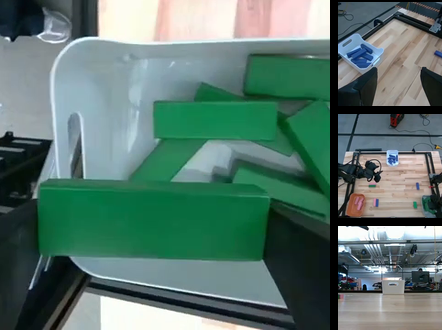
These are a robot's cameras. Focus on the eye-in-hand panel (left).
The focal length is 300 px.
(1) I need to line up with the green block at pixel (x=152, y=220). How far sideways? Give it in metres.
Solution: 0.002 metres to the left to line up with the green block at pixel (x=152, y=220).
